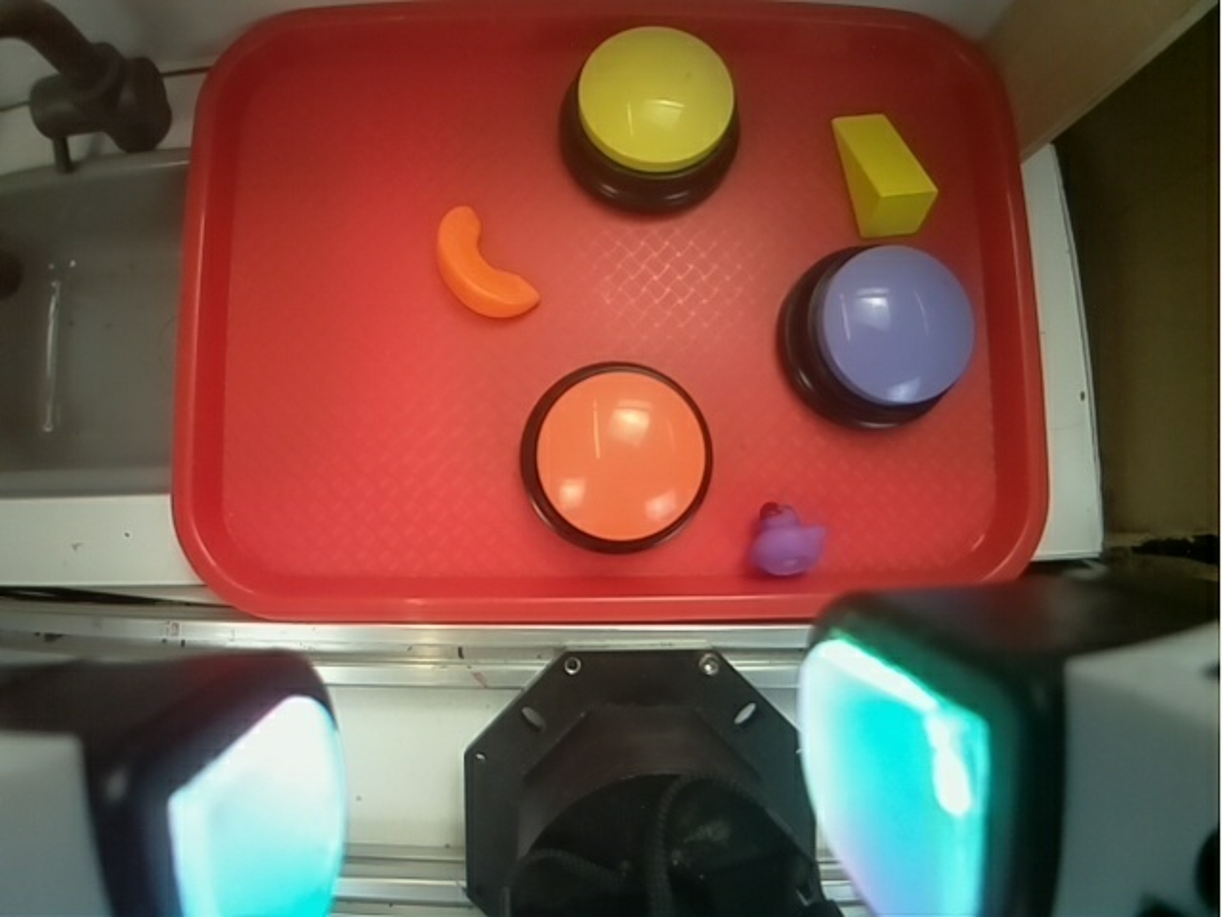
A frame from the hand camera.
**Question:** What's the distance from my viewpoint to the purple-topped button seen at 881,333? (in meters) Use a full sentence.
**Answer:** Relative to the camera, the purple-topped button seen at 881,333 sits at a depth of 0.280 m.

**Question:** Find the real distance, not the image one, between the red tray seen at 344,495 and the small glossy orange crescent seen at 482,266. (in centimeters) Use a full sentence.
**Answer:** The distance separating the red tray seen at 344,495 and the small glossy orange crescent seen at 482,266 is roughly 12.9 cm.

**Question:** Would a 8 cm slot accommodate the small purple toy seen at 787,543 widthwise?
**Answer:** Yes

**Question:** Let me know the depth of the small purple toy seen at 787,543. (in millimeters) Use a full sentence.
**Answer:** The range from the camera to the small purple toy seen at 787,543 is 288 mm.

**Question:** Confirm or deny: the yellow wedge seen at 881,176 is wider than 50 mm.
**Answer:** No

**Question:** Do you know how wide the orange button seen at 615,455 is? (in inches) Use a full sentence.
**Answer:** The true width of the orange button seen at 615,455 is 3.3 in.

